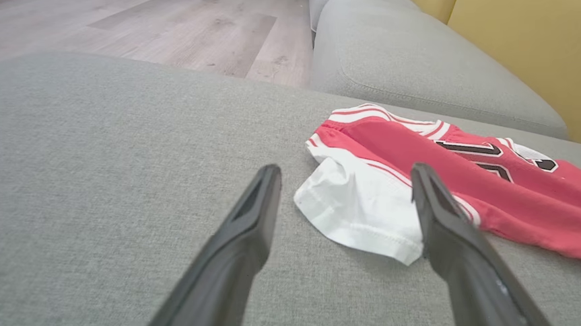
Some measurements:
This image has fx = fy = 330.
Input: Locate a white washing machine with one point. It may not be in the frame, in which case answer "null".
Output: null
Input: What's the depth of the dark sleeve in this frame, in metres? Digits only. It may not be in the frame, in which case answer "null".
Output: null
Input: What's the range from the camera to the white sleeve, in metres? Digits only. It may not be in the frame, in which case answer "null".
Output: 0.217
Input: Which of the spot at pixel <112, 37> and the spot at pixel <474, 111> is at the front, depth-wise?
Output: spot at pixel <474, 111>
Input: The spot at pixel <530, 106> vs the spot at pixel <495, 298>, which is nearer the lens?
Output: spot at pixel <495, 298>
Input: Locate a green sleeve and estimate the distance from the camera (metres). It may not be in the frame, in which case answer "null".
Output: null
